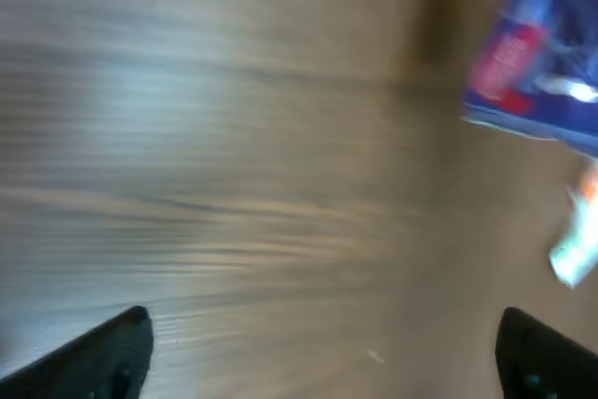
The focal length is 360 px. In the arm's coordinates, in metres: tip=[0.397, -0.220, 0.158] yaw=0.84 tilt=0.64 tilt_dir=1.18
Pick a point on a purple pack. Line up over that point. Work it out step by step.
Purple pack: at (563, 43)
Spot straight below the gripper: (165, 197)
Offset right in the picture ~ 0.199 m
Offset up in the picture ~ 0.095 m
Picture right, in the arm's axes = (cos(yaw), sin(yaw)) = (cos(0.84), sin(0.84)) = (0.667, 0.745)
Picture up, in the arm's axes = (-sin(yaw), cos(yaw)) = (-0.745, 0.667)
Move = offset right * picture right + offset up * picture up = 0.199 * (0.667, 0.745) + 0.095 * (-0.745, 0.667) = (0.062, 0.212) m
Goal = tip + move = (0.397, -0.220) + (0.062, 0.212) = (0.459, -0.008) m
Distance to move = sqrt(0.062**2 + 0.212**2) = 0.221 m
Already lined up (within 0.02 m)? 0.221 >= 0.02, so no
